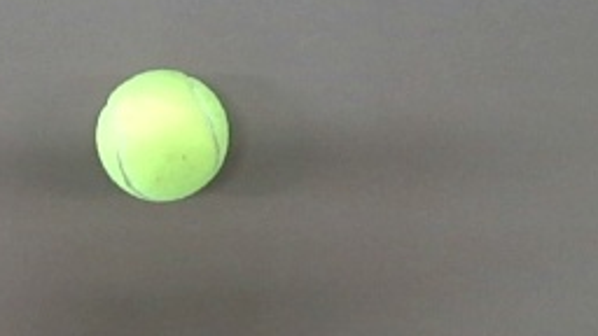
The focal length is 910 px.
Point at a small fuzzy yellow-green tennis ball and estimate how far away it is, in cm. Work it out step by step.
Location: (160, 127)
Edges: (96, 136), (227, 136)
Span in pixels = 227 - 96 = 131 px
True span ≈ 6.4 cm
Depth = focal length · true span / span in pixels = 910 · 6.4 / 131 = 44.5 cm
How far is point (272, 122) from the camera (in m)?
0.48
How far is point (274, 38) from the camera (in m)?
0.47
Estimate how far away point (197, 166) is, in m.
0.45
